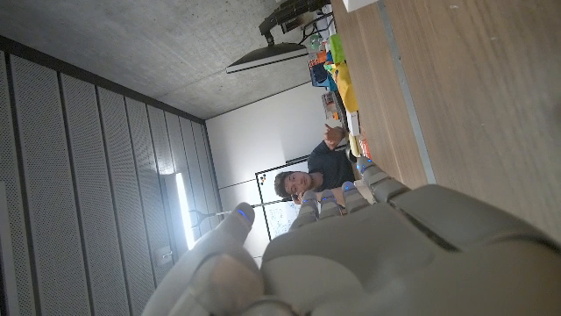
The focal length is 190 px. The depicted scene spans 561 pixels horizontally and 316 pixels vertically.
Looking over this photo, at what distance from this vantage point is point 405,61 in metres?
0.228

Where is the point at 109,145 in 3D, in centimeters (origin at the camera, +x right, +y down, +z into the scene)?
(-124.9, -14.9, 140.9)

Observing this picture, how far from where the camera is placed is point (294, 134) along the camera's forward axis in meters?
2.443

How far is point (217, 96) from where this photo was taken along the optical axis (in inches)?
85.65

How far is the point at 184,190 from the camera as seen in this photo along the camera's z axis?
6.072ft

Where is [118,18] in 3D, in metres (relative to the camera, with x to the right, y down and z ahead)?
(-0.890, -0.747, 1.063)

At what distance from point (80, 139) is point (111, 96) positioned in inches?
16.57

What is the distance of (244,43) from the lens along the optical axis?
4.946ft

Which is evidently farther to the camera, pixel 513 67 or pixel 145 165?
pixel 145 165

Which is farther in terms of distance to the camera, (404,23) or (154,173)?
(154,173)

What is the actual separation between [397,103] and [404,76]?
0.138 ft

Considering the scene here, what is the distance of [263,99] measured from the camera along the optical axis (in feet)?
8.357

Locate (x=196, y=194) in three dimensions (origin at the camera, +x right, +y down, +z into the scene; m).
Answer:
(-0.965, 0.280, 2.215)

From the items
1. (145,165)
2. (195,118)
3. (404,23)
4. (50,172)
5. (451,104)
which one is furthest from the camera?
(195,118)

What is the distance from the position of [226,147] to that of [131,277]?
1.625m

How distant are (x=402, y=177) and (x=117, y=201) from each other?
5.723 ft

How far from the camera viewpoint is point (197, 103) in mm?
2203

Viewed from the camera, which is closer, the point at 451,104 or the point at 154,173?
the point at 451,104

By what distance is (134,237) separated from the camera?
1.443 m

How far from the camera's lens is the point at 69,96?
1.247 meters

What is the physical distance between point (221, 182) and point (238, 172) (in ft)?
0.923

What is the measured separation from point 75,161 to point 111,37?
0.725 meters

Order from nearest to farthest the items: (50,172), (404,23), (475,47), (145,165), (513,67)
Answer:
1. (513,67)
2. (475,47)
3. (404,23)
4. (50,172)
5. (145,165)
